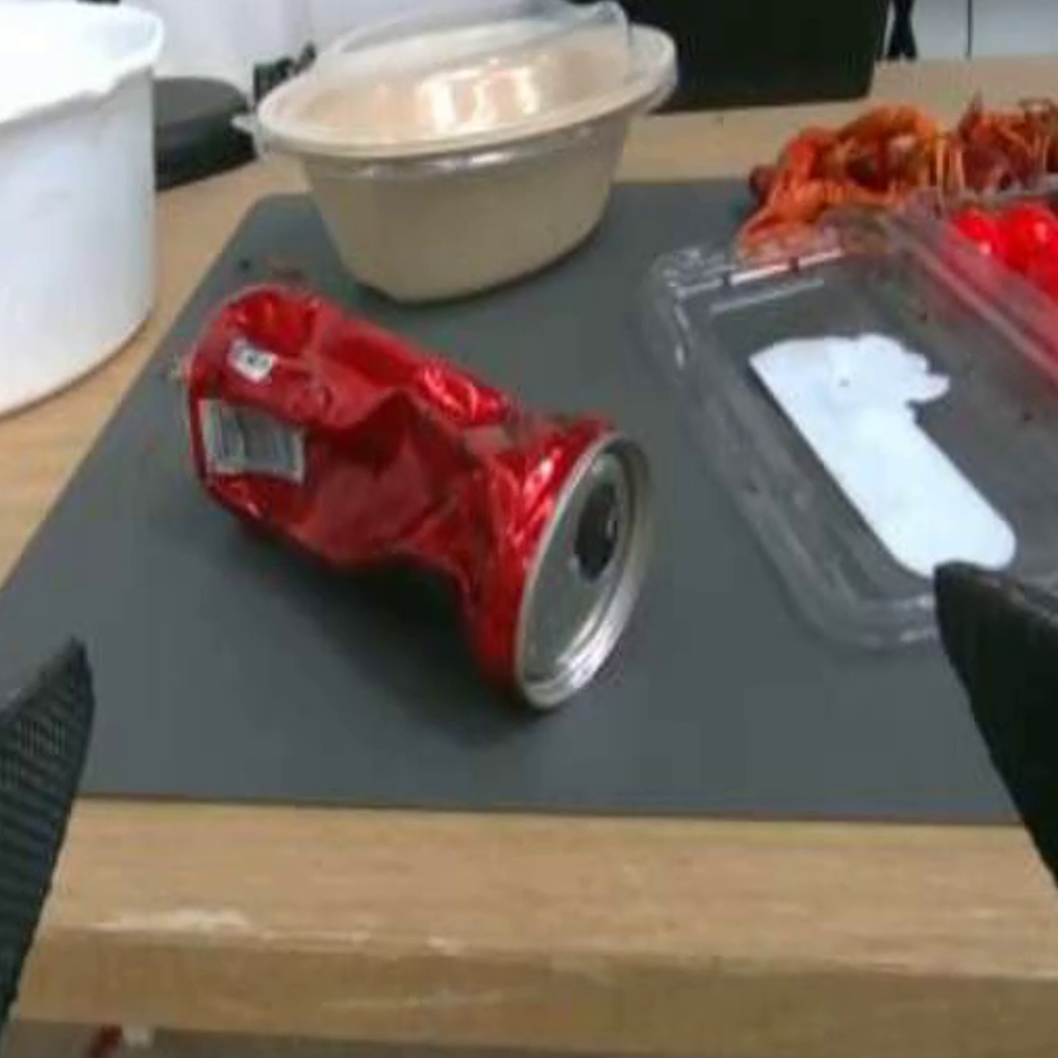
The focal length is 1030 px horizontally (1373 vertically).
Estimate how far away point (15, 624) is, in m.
0.288
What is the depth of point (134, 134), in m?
0.399
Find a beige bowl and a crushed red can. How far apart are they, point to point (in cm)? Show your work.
Beige bowl: at (419, 95), depth ~ 44.3 cm
Crushed red can: at (350, 440), depth ~ 25.9 cm
Gap across the image ~ 12.8 cm
Depth gap = 44.3 - 25.9 = 18.4 cm
Distance = sqrt(gap across the image**2 + depth gap**2) = sqrt(12.8**2 + 18.4**2) = 22.4 cm
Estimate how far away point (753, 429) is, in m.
0.333
